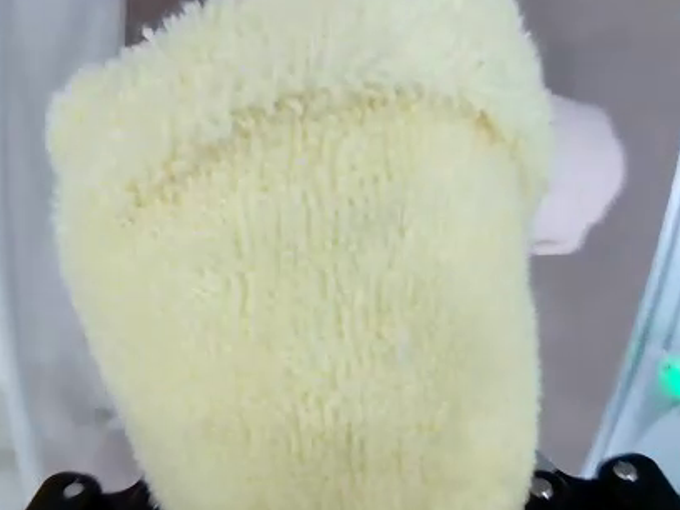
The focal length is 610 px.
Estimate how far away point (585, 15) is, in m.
0.287
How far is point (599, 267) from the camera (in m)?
0.334
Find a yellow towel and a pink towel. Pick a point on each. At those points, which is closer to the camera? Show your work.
Yellow towel: at (304, 302), depth ≈ 7.1 cm
Pink towel: at (582, 177), depth ≈ 24.7 cm
Compare the depths: 7.1 < 24.7
Closer to the camera: yellow towel
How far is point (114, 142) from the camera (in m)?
0.070
